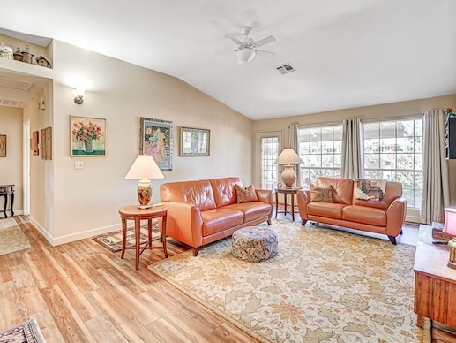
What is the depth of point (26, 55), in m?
3.430
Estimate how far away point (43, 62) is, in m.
3.571
